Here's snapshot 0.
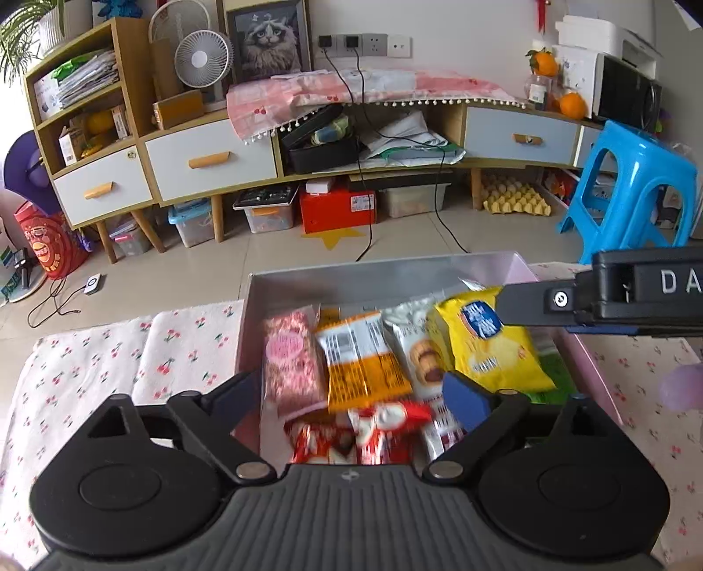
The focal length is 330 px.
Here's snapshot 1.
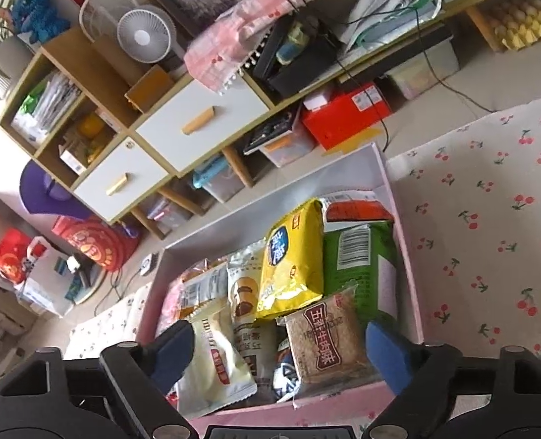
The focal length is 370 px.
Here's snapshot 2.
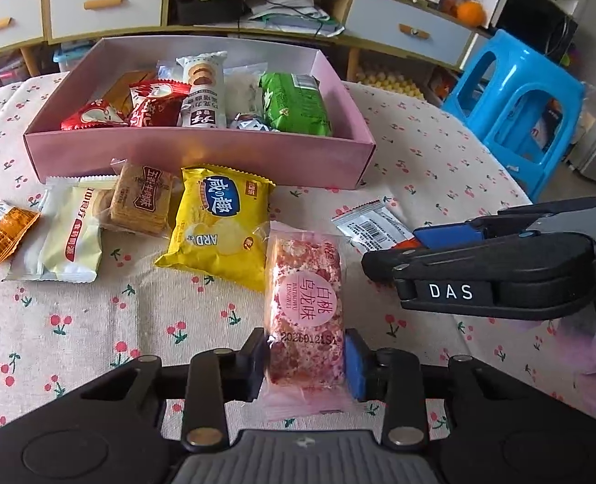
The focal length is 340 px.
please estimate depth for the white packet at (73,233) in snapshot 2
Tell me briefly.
Maybe 6.5 inches.

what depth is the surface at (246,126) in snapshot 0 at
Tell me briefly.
Close to 28.5 inches.

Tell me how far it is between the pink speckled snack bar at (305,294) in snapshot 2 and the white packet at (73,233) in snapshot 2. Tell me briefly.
Around 5.3 inches.

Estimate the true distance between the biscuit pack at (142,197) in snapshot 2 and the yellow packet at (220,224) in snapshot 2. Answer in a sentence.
I get 2.0 inches.

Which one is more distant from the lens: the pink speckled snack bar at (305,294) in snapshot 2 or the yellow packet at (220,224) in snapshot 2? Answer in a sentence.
I'd go with the yellow packet.

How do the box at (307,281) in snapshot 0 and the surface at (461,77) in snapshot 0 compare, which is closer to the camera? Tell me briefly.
Going with the box at (307,281) in snapshot 0.

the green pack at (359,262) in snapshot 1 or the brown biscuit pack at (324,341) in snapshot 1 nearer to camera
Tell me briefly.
Looks like the brown biscuit pack.

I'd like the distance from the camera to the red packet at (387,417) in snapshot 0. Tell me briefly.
Maybe 6.9 inches.

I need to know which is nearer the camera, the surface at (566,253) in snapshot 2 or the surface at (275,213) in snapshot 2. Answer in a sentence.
It looks like the surface at (566,253) in snapshot 2 is nearer.

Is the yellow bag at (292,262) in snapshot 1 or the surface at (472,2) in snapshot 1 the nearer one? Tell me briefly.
Going with the yellow bag at (292,262) in snapshot 1.

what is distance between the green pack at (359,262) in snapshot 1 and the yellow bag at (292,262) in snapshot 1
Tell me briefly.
Around 1.6 inches.

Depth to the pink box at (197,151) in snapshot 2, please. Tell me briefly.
Approximately 8.2 inches.

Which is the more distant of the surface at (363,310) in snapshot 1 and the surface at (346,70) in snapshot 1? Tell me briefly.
Probably the surface at (346,70) in snapshot 1.

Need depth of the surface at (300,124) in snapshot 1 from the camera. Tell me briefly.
Approximately 40.5 inches.

